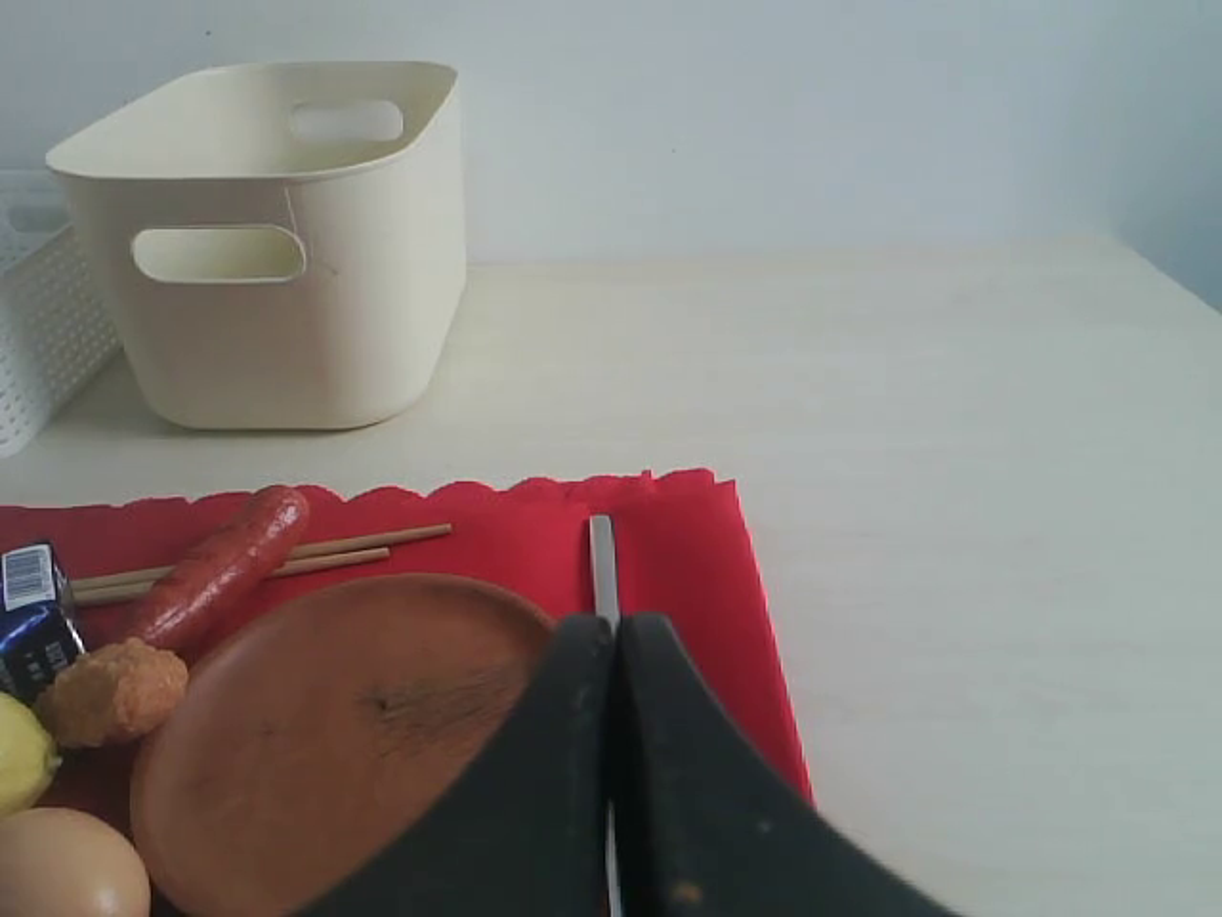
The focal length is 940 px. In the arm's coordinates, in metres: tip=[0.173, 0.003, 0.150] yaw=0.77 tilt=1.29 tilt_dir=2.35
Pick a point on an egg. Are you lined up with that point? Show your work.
Egg: at (65, 864)
Going straight down, the gripper lands: below the picture
Offset right in the picture ≈ -0.139 m
Offset up in the picture ≈ 0.049 m
Picture right, in the arm's axes = (cos(yaw), sin(yaw)) = (cos(0.77), sin(0.77)) = (0.718, 0.696)
Picture up, in the arm's axes = (-sin(yaw), cos(yaw)) = (-0.696, 0.718)
Move = offset right × picture right + offset up × picture up = -0.139 × (0.718, 0.696) + 0.049 × (-0.696, 0.718) = (-0.134, -0.062) m
Target = tip + move = (0.173, 0.003) + (-0.134, -0.062) = (0.039, -0.059) m
Length of the move = √((-0.134)² + (-0.062)²) = 0.148 m
Lined up (within 0.02 m)? 0.148 ≥ 0.02, so no
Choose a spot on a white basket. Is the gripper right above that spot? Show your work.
White basket: at (270, 209)
Going straight down, the gripper lands: below the picture
Offset right in the picture ≈ -0.151 m
Offset up in the picture ≈ 0.319 m
Picture right, in the arm's axes = (cos(yaw), sin(yaw)) = (cos(0.77), sin(0.77)) = (0.718, 0.696)
Picture up, in the arm's axes = (-sin(yaw), cos(yaw)) = (-0.696, 0.718)
Move = offset right × picture right + offset up × picture up = -0.151 × (0.718, 0.696) + 0.319 × (-0.696, 0.718) = (-0.330, 0.124) m
Target = tip + move = (0.173, 0.003) + (-0.330, 0.124) = (-0.157, 0.127) m
Length of the move = √((-0.330)² + 0.124²) = 0.353 m
Lined up (within 0.02 m)? 0.353 ≥ 0.02, so no
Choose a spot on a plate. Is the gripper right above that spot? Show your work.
Plate: at (337, 715)
Going straight down, the gripper lands: below the picture
Offset right in the picture ≈ -0.100 m
Offset up in the picture ≈ 0.131 m
Picture right, in the arm's axes = (cos(yaw), sin(yaw)) = (cos(0.77), sin(0.77)) = (0.718, 0.696)
Picture up, in the arm's axes = (-sin(yaw), cos(yaw)) = (-0.696, 0.718)
Move = offset right × picture right + offset up × picture up = -0.100 × (0.718, 0.696) + 0.131 × (-0.696, 0.718) = (-0.163, 0.024) m
Target = tip + move = (0.173, 0.003) + (-0.163, 0.024) = (0.010, 0.027) m
Length of the move = √((-0.163)² + 0.024²) = 0.165 m
Lined up (within 0.02 m)? 0.165 ≥ 0.02, so no
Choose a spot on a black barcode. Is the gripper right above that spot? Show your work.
Black barcode: at (27, 568)
Going straight down, the gripper lands: below the picture
Offset right in the picture ≈ -0.211 m
Offset up in the picture ≈ 0.166 m
Picture right, in the arm's axes = (cos(yaw), sin(yaw)) = (cos(0.77), sin(0.77)) = (0.718, 0.696)
Picture up, in the arm's axes = (-sin(yaw), cos(yaw)) = (-0.696, 0.718)
Move = offset right × picture right + offset up × picture up = -0.211 × (0.718, 0.696) + 0.166 × (-0.696, 0.718) = (-0.267, -0.028) m
Target = tip + move = (0.173, 0.003) + (-0.267, -0.028) = (-0.094, -0.025) m
Length of the move = √((-0.267)² + (-0.028)²) = 0.268 m
Lined up (within 0.02 m)? 0.268 ≥ 0.02, so no
